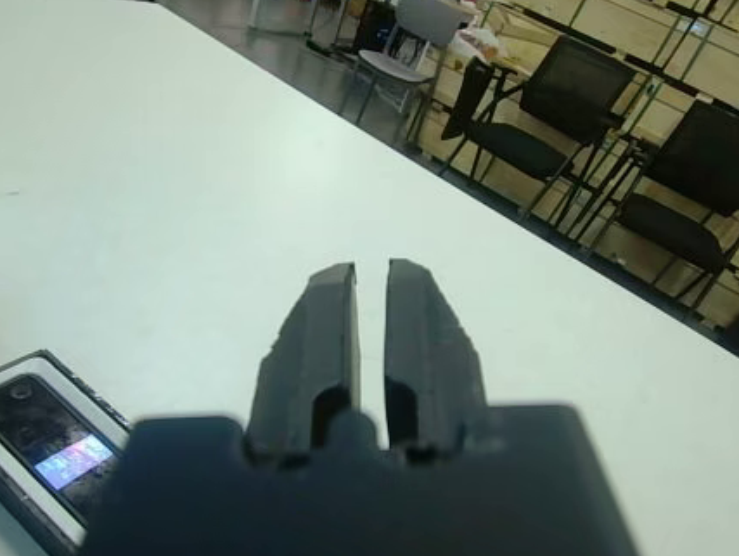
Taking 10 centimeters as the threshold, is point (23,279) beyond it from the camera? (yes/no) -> yes
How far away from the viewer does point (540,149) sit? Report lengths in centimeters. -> 248 centimeters
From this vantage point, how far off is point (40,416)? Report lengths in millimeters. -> 217 millimeters
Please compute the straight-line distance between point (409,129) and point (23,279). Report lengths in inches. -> 112 inches
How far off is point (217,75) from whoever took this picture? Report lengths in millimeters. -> 706 millimeters
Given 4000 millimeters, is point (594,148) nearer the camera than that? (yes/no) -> yes
